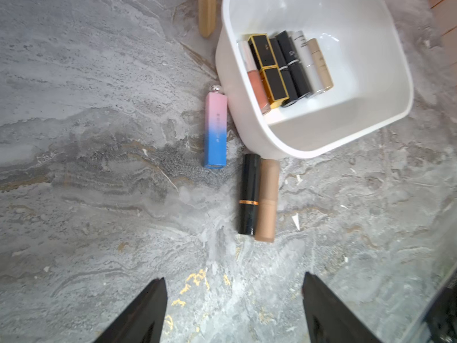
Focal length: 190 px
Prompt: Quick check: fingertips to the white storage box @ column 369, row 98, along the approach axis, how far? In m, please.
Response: 0.233 m

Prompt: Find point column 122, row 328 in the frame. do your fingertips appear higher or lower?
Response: higher

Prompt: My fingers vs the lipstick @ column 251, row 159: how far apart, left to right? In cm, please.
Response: right: 1.8 cm

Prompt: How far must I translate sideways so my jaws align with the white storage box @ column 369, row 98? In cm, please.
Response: right: 19.6 cm

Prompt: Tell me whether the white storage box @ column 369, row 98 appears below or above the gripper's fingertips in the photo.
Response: above

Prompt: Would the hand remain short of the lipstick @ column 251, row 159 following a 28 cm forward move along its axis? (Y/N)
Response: N

